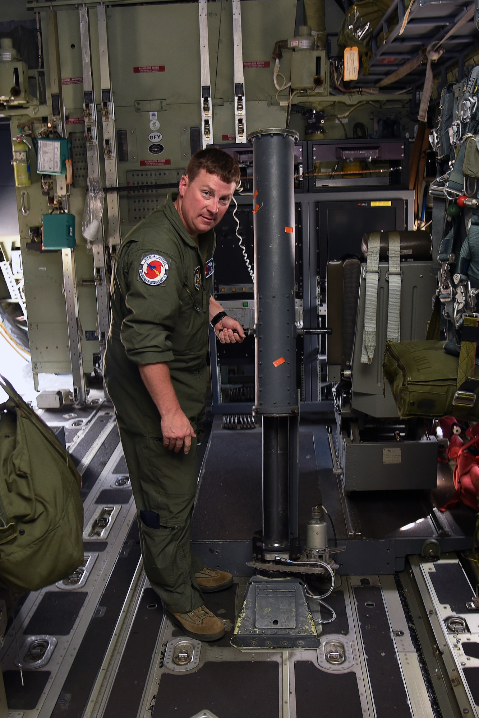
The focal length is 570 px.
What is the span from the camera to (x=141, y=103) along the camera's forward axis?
5828mm

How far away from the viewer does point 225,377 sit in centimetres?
591

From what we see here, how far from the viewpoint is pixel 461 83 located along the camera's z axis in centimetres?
307

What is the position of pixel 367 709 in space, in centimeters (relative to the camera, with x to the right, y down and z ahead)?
(50, 138, 226)

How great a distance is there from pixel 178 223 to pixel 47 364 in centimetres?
454

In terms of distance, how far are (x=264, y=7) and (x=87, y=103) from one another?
196 centimetres

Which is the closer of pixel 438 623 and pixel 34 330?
pixel 438 623

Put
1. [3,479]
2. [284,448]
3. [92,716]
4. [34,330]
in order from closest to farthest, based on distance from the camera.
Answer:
[3,479], [92,716], [284,448], [34,330]

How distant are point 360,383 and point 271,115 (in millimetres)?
3358

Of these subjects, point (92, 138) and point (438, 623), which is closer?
point (438, 623)

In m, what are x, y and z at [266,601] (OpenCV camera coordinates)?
(0.13, 1.21, 2.86)

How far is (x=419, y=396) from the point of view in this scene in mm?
2596

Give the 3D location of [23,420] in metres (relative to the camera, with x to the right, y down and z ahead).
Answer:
(-0.77, 0.22, 2.06)

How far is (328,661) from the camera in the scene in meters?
2.52

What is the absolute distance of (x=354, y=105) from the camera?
227 inches

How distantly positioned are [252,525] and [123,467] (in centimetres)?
162

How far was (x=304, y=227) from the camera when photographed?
5.12m

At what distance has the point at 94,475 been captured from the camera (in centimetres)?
447

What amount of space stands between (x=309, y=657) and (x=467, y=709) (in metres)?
0.67

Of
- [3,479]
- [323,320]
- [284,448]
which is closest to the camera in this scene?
[3,479]

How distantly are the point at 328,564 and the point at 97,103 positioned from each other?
508 centimetres

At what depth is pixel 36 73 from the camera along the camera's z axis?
5949 mm

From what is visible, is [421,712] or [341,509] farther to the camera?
[341,509]
